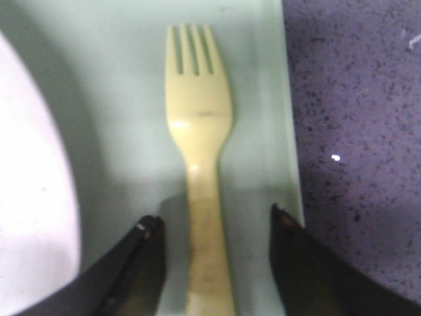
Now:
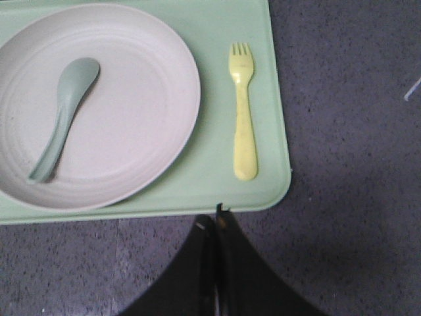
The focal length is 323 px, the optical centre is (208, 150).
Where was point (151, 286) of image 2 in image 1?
on the gripper
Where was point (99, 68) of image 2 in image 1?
out of view
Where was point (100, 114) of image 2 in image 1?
out of view
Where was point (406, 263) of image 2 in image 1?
out of view
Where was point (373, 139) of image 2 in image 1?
out of view
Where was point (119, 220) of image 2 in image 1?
out of view
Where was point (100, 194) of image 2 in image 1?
out of view
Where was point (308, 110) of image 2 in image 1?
[358, 219]
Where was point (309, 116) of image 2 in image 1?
[359, 233]
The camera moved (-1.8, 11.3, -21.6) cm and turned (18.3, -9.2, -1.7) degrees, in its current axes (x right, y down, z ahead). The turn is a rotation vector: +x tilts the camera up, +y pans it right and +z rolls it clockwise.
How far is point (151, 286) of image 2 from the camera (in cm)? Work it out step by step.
Same point in image 1: it moves with the camera, so can't triangulate
Depth by eye ≈ 7.2 cm
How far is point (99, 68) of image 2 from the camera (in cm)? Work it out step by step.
Same point in image 1: out of view, so can't triangulate
Depth by eye ≈ 35.2 cm
